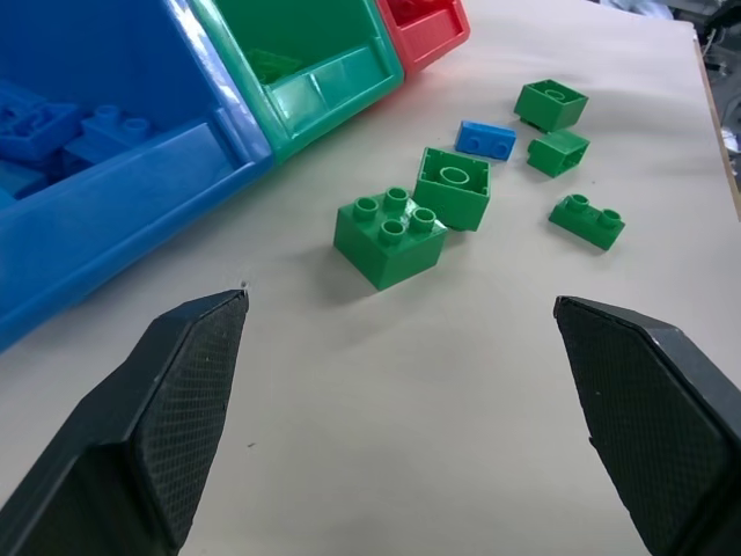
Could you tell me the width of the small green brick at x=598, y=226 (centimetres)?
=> Close to 1.5 cm.
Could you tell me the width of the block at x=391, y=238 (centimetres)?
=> Close to 4.0 cm.
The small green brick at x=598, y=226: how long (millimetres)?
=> It measures roughly 31 mm.
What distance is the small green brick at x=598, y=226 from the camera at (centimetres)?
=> The camera is 21.8 cm from the small green brick at x=598, y=226.
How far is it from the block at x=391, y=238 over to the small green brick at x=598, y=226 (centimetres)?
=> 11.4 cm
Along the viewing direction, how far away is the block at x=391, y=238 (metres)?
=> About 0.169 m.
